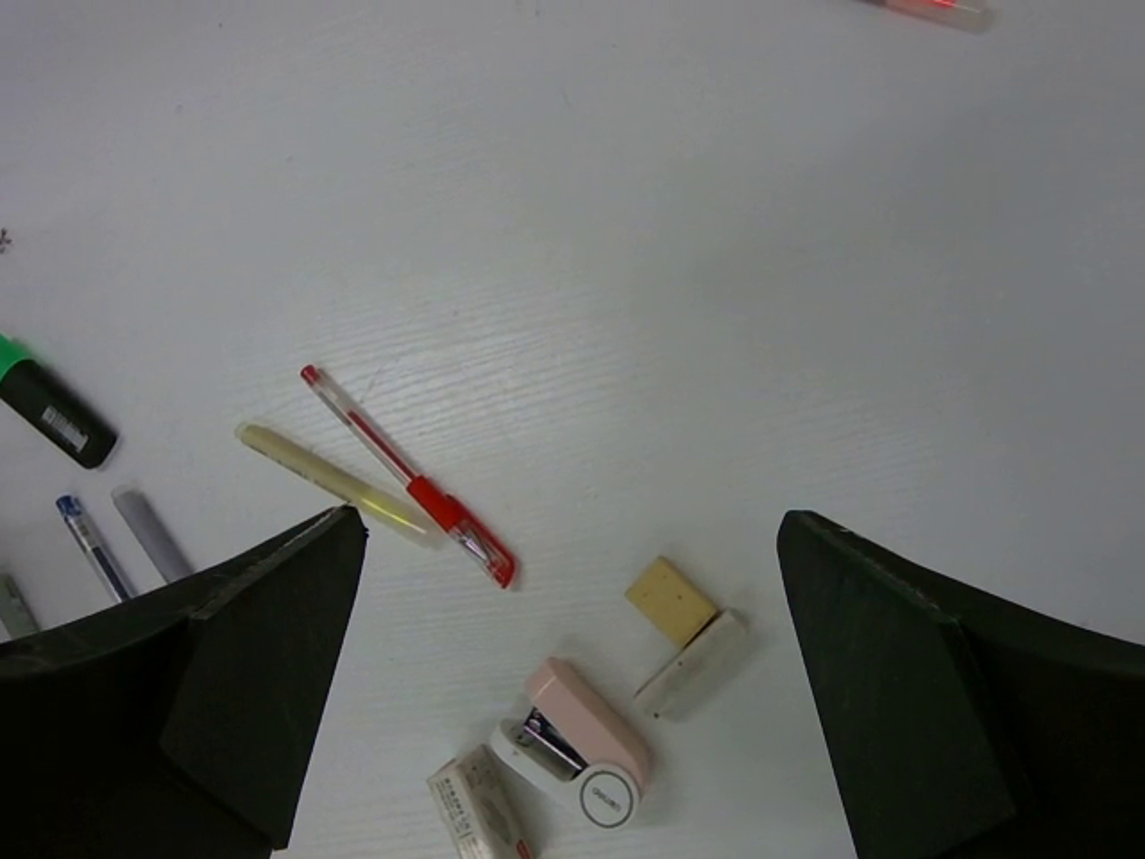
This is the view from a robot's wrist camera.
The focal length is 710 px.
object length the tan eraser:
3.1 cm
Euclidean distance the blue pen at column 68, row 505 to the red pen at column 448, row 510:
22.1 cm
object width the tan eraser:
2.2 cm
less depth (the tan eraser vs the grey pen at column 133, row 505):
the tan eraser
